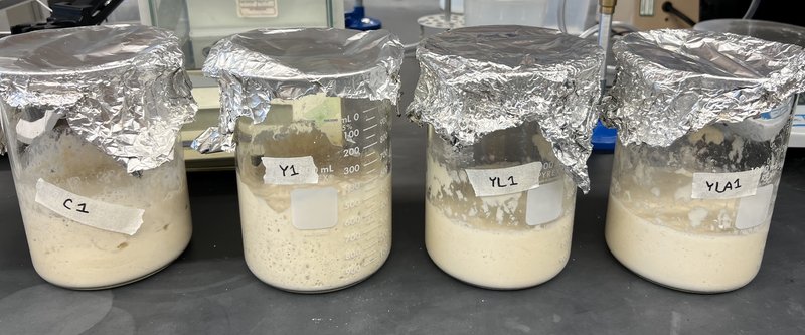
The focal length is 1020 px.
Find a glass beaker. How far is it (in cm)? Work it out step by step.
Pixel: (316, 191)
Endpoints: (306, 290), (324, 97)
Apparent size = sqrt((324 - 306)**2 + (290 - 97)**2) = 194 px
Actual size ~ 13.2 cm
Distance from the camera = focal length * actual size / apparent size = 1020 * 13.2 / 194 = 69.4 cm
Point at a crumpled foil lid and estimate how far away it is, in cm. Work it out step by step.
Pixel: (297, 72)
Endpoints: (222, 89), (401, 48)
Apparent size = sqrt((401 - 222)**2 + (89 - 48)**2) = 184 px
Actual size ~ 11.8 cm
Distance from the camera = focal length * actual size / apparent size = 1020 * 11.8 / 184 = 65.4 cm
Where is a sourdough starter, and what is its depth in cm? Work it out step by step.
Pixel: (103, 184)
Endpoints: (16, 186), (187, 242)
Apparent size = sqrt((187 - 16)**2 + (242 - 186)**2) = 180 px
Actual size ~ 12.4 cm
Distance from the camera = focal length * actual size / apparent size = 1020 * 12.4 / 180 = 70.3 cm
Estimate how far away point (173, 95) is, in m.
0.687
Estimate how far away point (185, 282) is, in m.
0.733
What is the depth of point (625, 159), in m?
0.732
